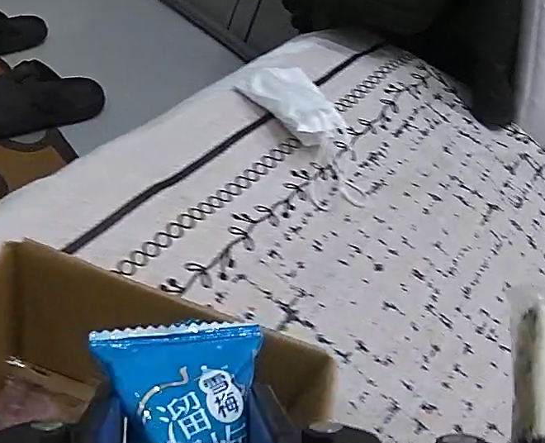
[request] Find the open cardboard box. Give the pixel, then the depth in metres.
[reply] (x=30, y=297), 0.271 m
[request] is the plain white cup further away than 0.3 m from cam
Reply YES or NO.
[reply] No plain white cup in view, so I can't say.
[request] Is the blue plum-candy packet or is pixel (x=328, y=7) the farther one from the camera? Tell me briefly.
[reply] I think pixel (x=328, y=7).
